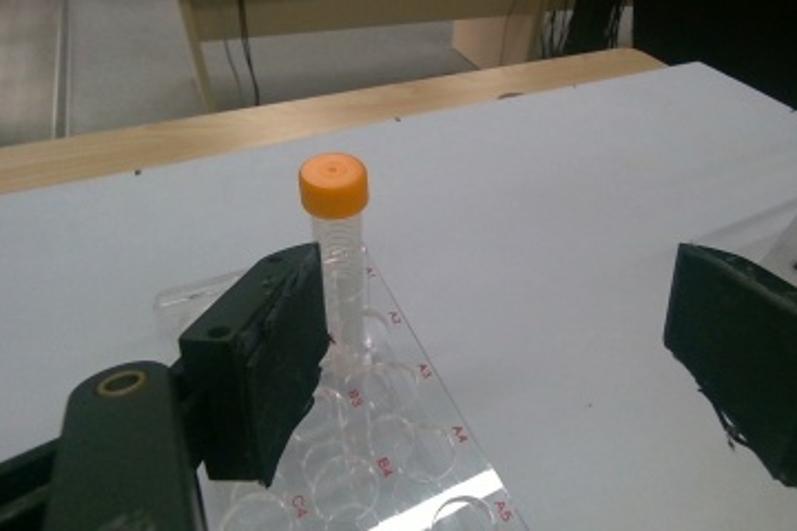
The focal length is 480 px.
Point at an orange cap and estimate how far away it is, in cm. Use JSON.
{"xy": [335, 175], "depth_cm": 14.4}
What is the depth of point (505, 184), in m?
0.359
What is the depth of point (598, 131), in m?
0.430
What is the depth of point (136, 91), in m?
1.791
